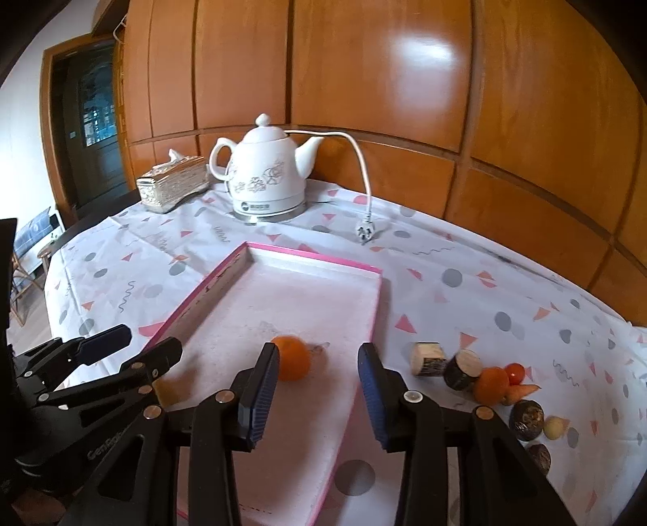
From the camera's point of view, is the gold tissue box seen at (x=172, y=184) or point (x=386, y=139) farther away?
The more distant is the gold tissue box seen at (x=172, y=184).
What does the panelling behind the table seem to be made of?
Varnished wood
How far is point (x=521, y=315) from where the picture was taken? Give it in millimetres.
Roughly 268 millimetres from the viewpoint.
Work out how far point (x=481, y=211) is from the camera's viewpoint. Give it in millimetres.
Close to 376 millimetres.
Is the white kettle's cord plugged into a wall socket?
No, its plug is loose
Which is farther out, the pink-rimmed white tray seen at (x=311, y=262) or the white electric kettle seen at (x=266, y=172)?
I think the white electric kettle.
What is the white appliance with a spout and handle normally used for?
Boiling water
